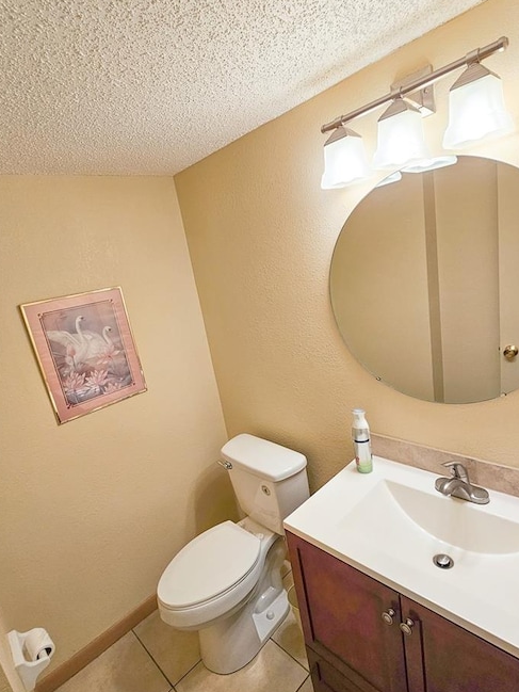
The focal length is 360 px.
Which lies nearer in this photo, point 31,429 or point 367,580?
point 367,580

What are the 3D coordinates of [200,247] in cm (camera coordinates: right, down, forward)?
(-29, -48, 183)

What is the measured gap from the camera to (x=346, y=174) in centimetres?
112

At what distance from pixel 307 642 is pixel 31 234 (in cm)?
179

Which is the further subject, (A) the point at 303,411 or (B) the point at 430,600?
(A) the point at 303,411

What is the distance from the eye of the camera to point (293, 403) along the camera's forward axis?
1.65m

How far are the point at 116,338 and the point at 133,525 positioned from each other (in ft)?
3.06

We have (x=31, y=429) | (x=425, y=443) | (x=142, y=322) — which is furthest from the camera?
(x=142, y=322)

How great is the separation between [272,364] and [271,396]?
0.17 m

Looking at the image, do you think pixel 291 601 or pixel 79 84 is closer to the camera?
pixel 79 84

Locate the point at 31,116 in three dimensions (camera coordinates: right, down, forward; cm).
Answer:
(-64, -64, 103)

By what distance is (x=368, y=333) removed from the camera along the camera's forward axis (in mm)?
1292

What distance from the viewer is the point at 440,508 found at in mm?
1108

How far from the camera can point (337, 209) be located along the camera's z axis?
1.27 m

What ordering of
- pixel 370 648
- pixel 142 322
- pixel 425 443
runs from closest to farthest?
pixel 370 648
pixel 425 443
pixel 142 322

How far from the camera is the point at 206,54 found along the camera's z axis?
0.90m

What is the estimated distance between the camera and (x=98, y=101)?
1.02 metres

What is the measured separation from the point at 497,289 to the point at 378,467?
27.8 inches

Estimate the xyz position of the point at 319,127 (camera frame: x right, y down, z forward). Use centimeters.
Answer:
(20, -73, 124)

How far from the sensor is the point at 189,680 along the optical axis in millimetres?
1521

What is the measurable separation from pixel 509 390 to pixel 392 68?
3.17 ft

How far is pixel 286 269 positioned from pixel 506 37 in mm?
869

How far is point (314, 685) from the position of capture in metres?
1.24
